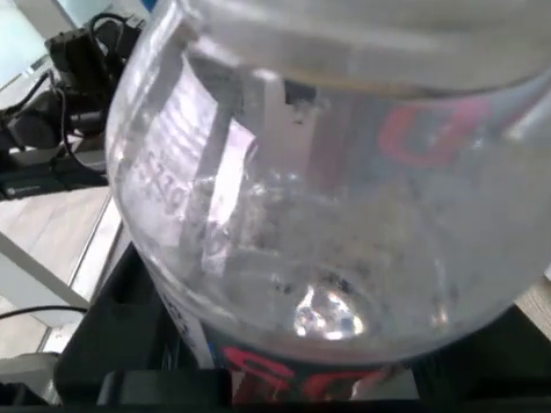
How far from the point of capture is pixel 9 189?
0.462 metres

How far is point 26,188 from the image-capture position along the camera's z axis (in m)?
0.465

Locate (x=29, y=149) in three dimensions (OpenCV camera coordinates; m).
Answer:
(-0.313, -0.073, 0.457)

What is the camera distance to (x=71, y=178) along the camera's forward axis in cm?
46.7

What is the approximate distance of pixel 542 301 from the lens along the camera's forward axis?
34.2 centimetres

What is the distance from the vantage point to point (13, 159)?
0.456 meters

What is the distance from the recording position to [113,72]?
0.404 meters

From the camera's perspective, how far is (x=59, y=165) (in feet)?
1.505

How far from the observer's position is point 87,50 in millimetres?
382

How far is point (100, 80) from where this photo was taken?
0.401 meters
